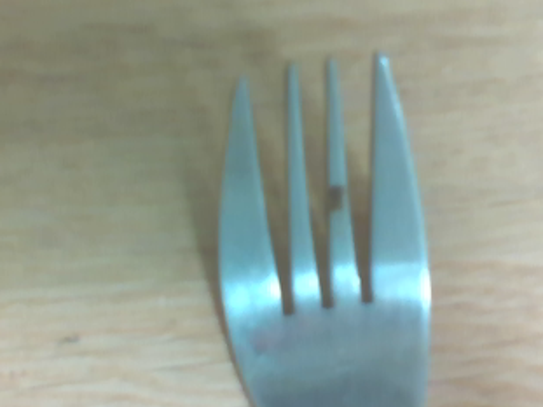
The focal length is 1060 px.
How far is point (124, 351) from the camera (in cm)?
14.7
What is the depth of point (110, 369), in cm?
14.7
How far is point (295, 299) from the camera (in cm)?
14.3
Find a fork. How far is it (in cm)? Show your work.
Location: (332, 374)
Edge pixels: (233, 351), (429, 328)
Apparent size = √((429 - 233)² + (351 - 328)²) = 197 px
True size ≈ 2.6 cm
Depth = focal length × true size / apparent size = 1060 × 2.6 / 197 = 14.0 cm
